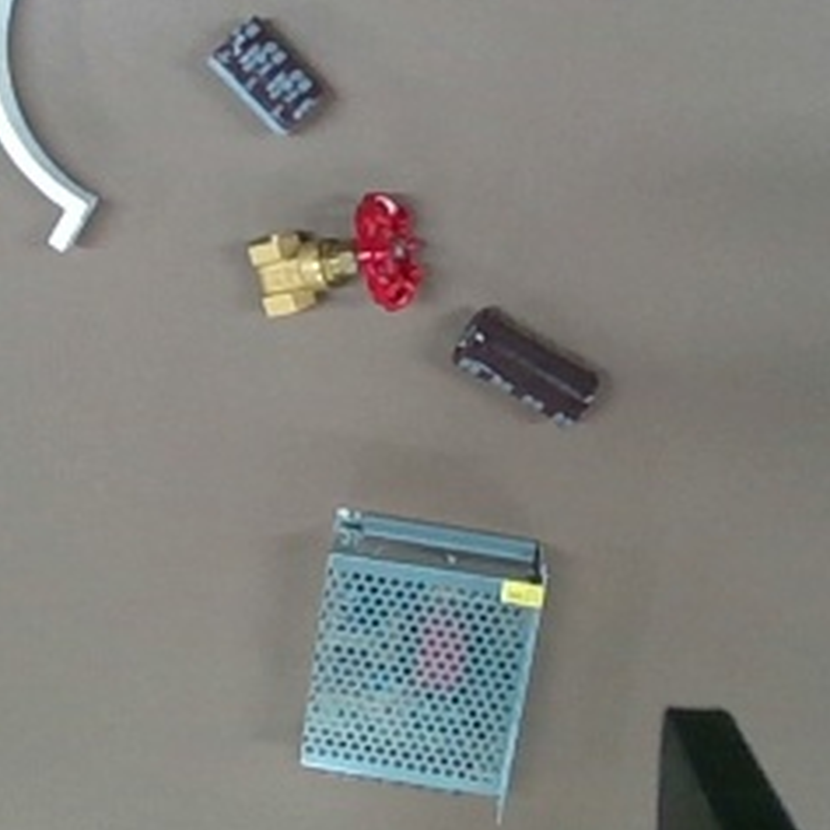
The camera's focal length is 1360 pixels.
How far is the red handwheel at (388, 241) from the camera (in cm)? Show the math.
True size ≈ 4.8 cm
Edges: (388, 197), (388, 309)
Size in pixels = 309 − 197 = 112 px
Distance from the camera = focal length × true size / size in pixels = 1360 × 4.8 / 112 = 58.3 cm
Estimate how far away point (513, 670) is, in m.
0.63
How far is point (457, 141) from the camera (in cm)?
61.5
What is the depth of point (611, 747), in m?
0.67
